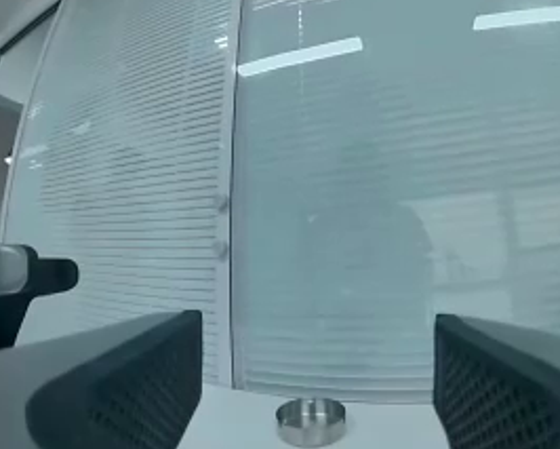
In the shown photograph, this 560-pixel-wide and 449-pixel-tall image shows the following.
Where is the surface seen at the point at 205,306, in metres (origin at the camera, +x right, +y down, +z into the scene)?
(-0.155, 0.172, 0.664)

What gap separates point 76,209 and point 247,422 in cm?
77.9

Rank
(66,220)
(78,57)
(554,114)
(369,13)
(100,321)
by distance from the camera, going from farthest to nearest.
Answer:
(78,57)
(66,220)
(100,321)
(369,13)
(554,114)

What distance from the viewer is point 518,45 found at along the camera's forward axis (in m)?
0.446

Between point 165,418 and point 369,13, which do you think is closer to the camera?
point 165,418

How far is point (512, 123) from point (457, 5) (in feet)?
0.943

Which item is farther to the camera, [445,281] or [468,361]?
[445,281]

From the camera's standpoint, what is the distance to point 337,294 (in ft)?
1.864

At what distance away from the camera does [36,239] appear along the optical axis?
978 millimetres

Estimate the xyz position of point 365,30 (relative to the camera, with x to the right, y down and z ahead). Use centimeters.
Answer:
(17.9, -41.3, 58.0)

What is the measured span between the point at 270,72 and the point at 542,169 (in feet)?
1.936

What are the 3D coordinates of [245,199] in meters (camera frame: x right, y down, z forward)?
(-0.072, -0.051, 0.658)

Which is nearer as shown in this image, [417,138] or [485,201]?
[485,201]

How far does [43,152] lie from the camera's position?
1.037 m

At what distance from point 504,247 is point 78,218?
1.059 metres

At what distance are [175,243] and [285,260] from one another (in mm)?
267

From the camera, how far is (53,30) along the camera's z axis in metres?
1.191

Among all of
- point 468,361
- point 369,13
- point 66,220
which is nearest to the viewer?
point 468,361

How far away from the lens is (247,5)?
719 mm

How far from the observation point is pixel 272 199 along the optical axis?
2.081 feet

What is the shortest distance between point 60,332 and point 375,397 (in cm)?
89.3

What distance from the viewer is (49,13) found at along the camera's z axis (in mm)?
1342

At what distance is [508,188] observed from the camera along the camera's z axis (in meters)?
0.457
